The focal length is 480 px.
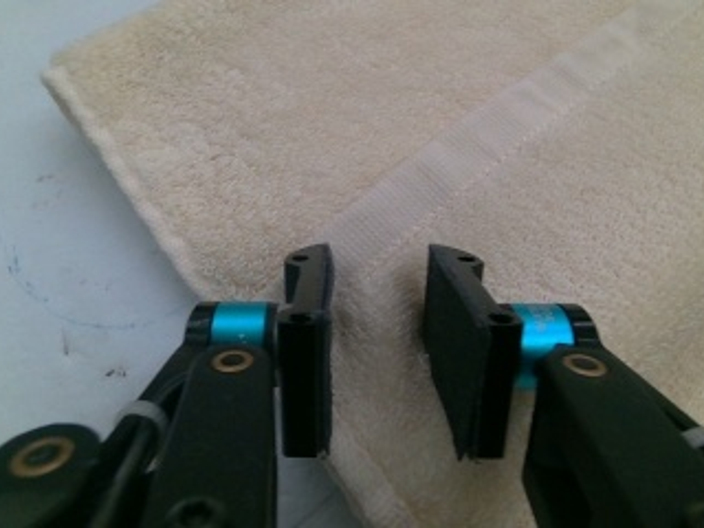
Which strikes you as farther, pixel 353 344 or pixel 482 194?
pixel 482 194

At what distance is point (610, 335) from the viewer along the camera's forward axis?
100 mm

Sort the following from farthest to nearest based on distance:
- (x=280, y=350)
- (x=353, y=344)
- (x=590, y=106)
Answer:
(x=590, y=106)
(x=353, y=344)
(x=280, y=350)

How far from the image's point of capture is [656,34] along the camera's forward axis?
169 mm

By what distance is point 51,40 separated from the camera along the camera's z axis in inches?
6.41

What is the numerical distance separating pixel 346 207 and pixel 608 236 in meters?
0.062

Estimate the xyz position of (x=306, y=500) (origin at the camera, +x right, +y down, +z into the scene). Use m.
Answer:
(-0.009, 0.044, 0.089)

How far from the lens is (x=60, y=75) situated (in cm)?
14.2

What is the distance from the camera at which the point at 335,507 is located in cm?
8.5

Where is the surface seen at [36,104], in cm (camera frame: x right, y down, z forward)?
(-10.2, -5.2, 14.9)

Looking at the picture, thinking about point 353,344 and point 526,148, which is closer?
point 353,344

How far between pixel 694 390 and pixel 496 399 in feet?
0.163

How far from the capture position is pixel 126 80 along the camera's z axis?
0.140m

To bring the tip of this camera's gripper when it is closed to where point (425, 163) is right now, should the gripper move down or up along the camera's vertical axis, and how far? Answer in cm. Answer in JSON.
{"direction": "up", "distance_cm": 3.4}

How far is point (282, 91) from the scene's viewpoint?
145mm

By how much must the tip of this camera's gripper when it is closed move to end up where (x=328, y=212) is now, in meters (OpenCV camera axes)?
(-0.011, -0.020, 0.004)

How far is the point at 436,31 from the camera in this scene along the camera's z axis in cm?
16.6

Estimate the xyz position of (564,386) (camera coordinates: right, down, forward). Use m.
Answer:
(0.029, 0.017, 0.066)

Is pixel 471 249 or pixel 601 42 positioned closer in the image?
pixel 471 249

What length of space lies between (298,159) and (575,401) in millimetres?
91

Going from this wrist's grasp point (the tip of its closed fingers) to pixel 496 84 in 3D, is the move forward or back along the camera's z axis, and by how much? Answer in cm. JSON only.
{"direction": "forward", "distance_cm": 3.7}

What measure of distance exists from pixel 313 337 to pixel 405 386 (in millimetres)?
30

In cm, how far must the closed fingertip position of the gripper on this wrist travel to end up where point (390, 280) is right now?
1.1

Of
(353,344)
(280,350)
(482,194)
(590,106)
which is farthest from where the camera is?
(590,106)

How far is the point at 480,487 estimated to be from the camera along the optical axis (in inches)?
3.37

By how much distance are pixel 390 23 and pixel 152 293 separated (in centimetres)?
12.1

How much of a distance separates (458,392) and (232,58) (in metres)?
0.126
